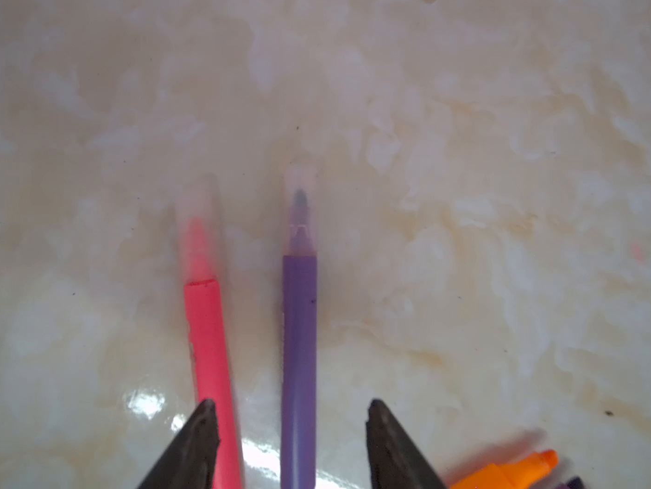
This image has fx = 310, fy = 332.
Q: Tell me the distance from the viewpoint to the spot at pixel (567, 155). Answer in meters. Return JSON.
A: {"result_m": 0.162}
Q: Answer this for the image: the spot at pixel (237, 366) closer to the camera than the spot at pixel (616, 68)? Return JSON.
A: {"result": true}
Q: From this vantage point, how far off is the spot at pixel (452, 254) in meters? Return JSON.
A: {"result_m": 0.153}
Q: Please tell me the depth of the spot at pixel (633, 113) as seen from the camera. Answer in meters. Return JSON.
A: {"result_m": 0.167}
